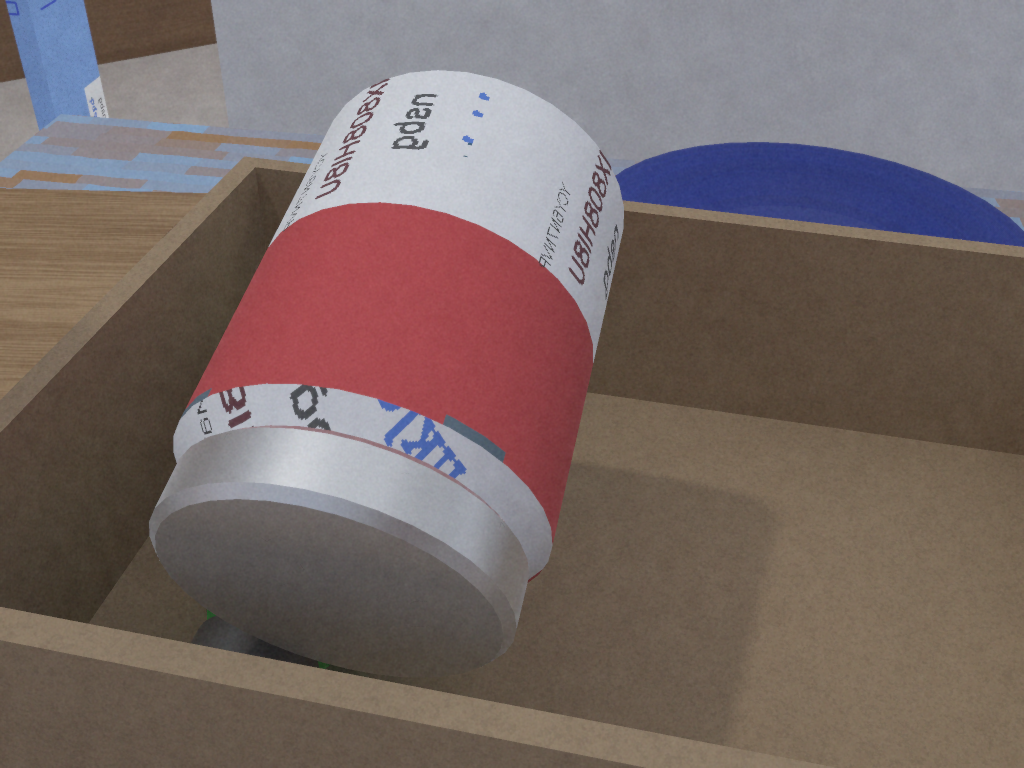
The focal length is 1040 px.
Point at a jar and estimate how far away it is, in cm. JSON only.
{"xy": [401, 384], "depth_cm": 17.6}
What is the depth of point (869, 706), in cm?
26.5
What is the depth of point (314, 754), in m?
0.186
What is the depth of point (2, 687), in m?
0.195
